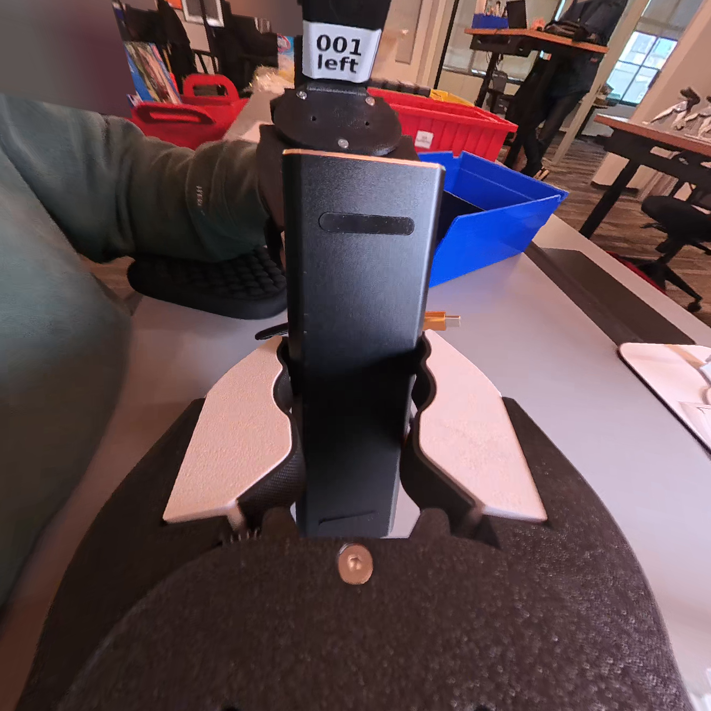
- the surface at (x=528, y=577) camera depth: 0.048 m
- closest between the surface at (x=43, y=263) and the surface at (x=4, y=617): the surface at (x=4, y=617)
- nearest pick (the surface at (x=650, y=65), the surface at (x=494, y=180)): the surface at (x=494, y=180)
- depth reading for the surface at (x=214, y=60): 2.488 m
- the surface at (x=676, y=69) depth (from camera): 3.255 m
